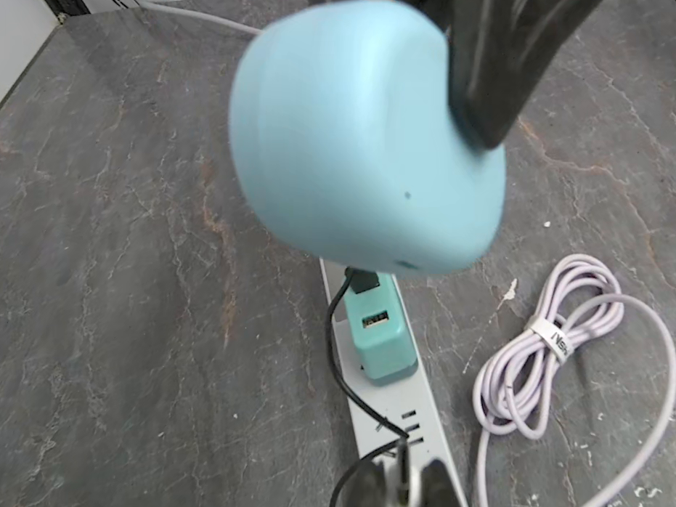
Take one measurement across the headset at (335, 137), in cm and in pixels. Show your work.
True span ≈ 3.6 cm
Edges: (229, 137), (461, 137)
Apparent span = 461 - 229 = 232 px
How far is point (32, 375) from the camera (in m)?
0.330
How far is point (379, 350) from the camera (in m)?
0.228
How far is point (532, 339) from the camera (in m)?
0.269
